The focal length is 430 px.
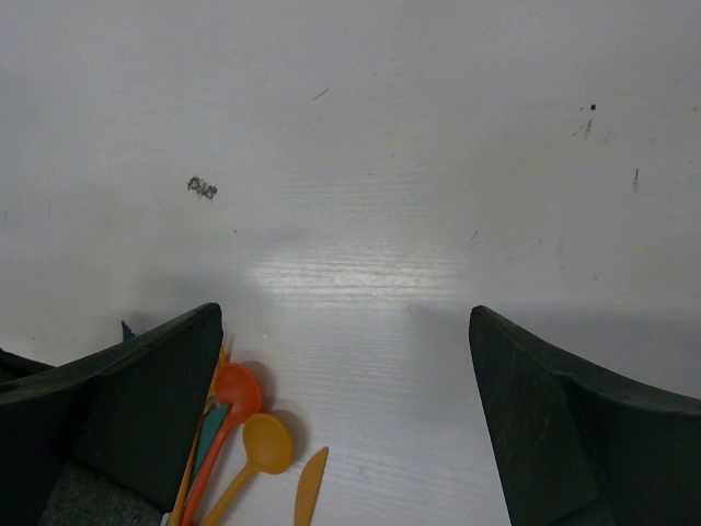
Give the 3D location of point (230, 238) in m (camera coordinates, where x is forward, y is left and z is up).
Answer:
(0.313, 0.095, 0.016)

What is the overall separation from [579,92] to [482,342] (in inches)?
6.96

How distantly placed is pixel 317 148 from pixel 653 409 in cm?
26.2

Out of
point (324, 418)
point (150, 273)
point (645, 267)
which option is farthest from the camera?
point (150, 273)

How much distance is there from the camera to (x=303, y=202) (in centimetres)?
29.3

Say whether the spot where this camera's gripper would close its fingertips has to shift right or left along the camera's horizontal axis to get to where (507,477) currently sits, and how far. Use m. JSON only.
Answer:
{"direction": "right", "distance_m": 0.044}

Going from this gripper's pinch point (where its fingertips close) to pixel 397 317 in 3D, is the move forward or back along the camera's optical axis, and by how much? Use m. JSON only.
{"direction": "forward", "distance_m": 0.116}

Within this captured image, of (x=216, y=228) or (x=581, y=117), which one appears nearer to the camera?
(x=581, y=117)

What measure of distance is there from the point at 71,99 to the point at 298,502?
393mm

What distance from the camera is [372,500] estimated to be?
0.864 feet

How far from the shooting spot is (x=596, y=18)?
23.4cm

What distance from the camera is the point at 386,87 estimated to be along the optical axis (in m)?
0.276

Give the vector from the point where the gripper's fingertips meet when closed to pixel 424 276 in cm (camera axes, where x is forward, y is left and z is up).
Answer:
(11.1, -4.5, 0.9)

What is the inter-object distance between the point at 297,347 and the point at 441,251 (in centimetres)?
11.5

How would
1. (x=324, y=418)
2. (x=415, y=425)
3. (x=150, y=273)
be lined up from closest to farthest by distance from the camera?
(x=415, y=425) → (x=324, y=418) → (x=150, y=273)

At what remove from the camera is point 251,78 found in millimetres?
316

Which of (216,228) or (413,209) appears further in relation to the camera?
(216,228)

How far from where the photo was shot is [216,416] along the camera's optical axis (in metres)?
0.300

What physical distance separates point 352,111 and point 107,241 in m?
0.236

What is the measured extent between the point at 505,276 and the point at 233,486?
225 millimetres

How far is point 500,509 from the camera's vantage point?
23.7cm

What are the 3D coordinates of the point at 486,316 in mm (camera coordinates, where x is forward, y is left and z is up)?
(130, -38, -17)

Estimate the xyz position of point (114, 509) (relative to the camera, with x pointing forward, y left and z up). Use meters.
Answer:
(0.087, 0.051, -0.051)

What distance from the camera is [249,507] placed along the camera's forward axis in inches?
11.59

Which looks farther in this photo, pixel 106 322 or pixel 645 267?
pixel 106 322

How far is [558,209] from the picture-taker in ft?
0.772

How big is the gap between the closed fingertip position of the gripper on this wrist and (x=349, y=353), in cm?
13.2
